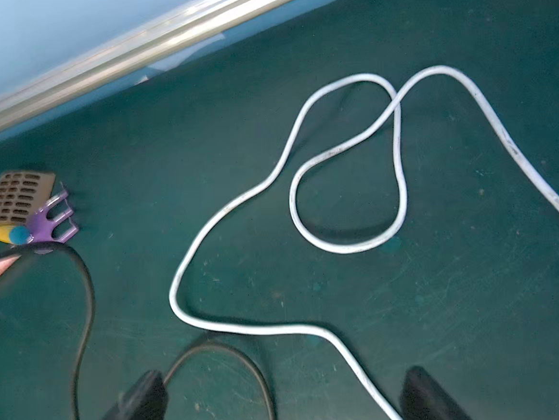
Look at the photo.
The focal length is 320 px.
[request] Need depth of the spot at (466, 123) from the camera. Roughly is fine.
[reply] 34 cm
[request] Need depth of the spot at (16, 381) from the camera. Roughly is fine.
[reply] 41 cm
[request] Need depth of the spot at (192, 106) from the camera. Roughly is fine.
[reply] 45 cm
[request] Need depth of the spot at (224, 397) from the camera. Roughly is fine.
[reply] 33 cm
